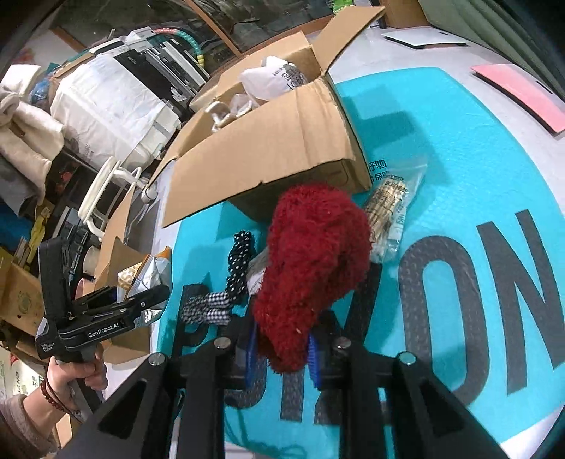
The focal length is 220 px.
Distance of the spot at (248, 333) from camera < 40 mm? Yes or no?
=> no
Locate the checkered cloth and estimate the distance from the camera (millimeters).
=> (208, 307), 265 mm
Point to a fuzzy dark red cloth, then give the depth in millimeters.
=> (314, 268), 88 mm
